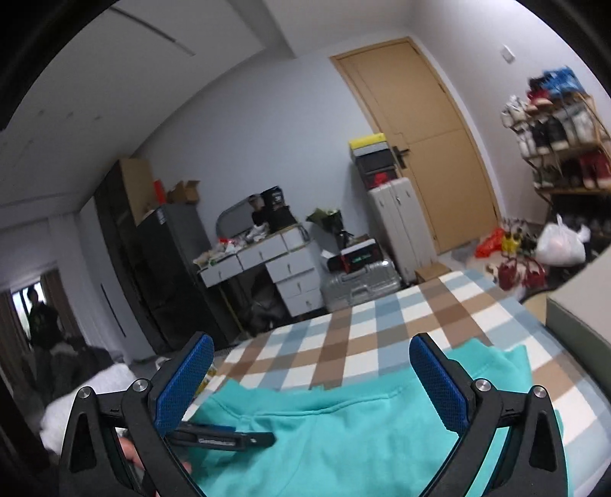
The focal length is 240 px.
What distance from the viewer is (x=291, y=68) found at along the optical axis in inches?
61.03

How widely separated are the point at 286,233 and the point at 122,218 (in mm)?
1636

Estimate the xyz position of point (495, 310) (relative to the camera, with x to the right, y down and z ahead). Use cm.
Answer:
(32.1, 8.2, 30.9)

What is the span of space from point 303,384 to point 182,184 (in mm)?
2048

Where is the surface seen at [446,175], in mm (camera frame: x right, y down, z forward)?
(1122, -724, 1607)

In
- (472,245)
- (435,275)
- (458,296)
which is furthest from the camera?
(472,245)

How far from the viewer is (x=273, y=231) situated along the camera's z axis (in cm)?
158.4

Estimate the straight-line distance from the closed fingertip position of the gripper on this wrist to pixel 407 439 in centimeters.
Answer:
18.5

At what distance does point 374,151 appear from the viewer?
4.417 feet

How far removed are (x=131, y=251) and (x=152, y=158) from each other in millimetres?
1027

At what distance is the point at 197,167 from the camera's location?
188.8 cm

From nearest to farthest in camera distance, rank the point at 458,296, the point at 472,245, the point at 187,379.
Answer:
the point at 187,379
the point at 458,296
the point at 472,245

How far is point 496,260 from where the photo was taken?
1.16 meters

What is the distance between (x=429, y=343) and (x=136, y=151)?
303.4 cm

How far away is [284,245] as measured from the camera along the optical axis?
60.21 inches

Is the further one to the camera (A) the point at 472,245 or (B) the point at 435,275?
(A) the point at 472,245

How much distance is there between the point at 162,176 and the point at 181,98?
2.720ft

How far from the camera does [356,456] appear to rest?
184 millimetres

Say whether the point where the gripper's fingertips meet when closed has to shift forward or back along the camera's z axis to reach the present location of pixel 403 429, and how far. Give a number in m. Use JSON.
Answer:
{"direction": "forward", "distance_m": 0.065}

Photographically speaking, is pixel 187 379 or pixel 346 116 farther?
pixel 346 116

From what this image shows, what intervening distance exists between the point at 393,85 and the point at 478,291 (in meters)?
1.95

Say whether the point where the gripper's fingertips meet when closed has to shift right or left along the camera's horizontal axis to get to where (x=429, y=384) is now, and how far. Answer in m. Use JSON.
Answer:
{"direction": "right", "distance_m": 0.049}

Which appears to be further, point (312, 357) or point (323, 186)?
point (323, 186)

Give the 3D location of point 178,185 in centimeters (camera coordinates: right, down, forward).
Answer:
(-119.3, -70.5, 180.5)

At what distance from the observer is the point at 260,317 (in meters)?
1.73

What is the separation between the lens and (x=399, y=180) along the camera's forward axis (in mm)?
1260

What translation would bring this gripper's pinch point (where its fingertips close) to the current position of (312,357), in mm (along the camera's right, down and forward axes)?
(3, 153, 320)
